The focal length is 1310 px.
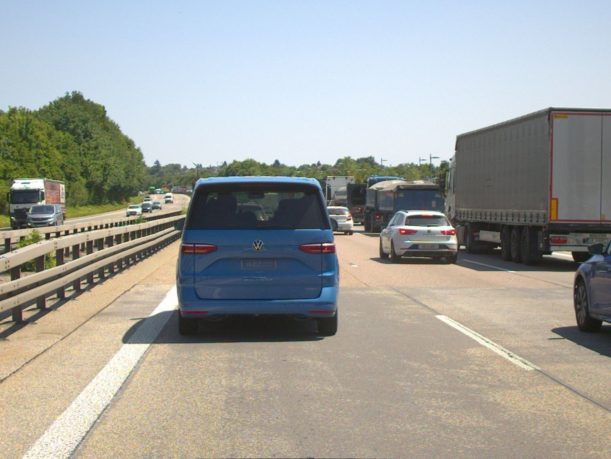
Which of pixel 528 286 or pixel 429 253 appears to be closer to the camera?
pixel 528 286

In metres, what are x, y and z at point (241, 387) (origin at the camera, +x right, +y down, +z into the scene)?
(-0.54, 1.32, 11.05)

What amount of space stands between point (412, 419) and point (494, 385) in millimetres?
2002

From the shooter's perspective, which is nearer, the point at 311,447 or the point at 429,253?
the point at 311,447

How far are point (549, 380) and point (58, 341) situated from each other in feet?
19.9

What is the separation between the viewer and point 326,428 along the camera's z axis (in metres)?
9.06

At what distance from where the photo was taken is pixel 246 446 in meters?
8.38

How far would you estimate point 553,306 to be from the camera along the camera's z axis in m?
19.8

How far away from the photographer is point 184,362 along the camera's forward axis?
12.9 meters

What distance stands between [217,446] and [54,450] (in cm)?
103

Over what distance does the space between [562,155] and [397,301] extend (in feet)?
38.6

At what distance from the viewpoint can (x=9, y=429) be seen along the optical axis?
29.6 ft

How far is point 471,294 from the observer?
74.0ft

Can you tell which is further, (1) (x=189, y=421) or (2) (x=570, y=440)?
(1) (x=189, y=421)

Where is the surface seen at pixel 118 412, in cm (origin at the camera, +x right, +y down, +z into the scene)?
(-140, 135, 976)

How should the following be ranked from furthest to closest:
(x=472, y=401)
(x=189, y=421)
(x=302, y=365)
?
(x=302, y=365) > (x=472, y=401) > (x=189, y=421)

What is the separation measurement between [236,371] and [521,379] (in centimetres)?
264

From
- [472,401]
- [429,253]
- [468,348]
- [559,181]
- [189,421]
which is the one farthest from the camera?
[429,253]

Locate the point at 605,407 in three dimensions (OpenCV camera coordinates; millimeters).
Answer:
(2273, 1343, 9980)

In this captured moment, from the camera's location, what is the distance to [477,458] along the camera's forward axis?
7.96 meters

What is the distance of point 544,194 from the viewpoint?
3357cm

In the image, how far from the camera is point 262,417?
30.8ft

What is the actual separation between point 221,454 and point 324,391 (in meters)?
2.77
